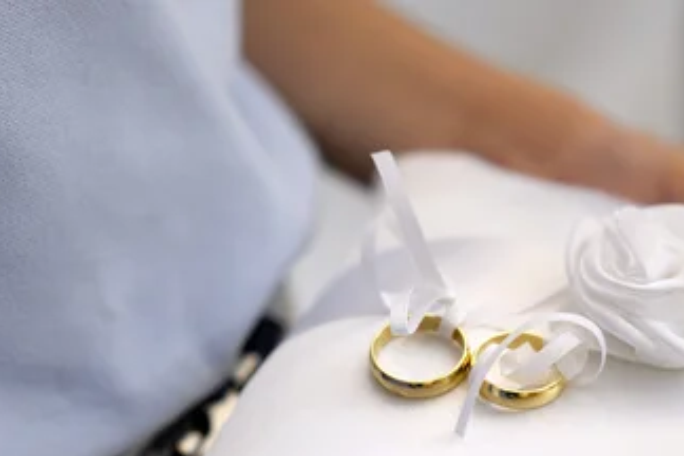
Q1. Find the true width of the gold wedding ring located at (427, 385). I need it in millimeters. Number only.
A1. 22

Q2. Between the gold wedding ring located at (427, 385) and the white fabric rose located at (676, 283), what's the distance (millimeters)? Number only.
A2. 58

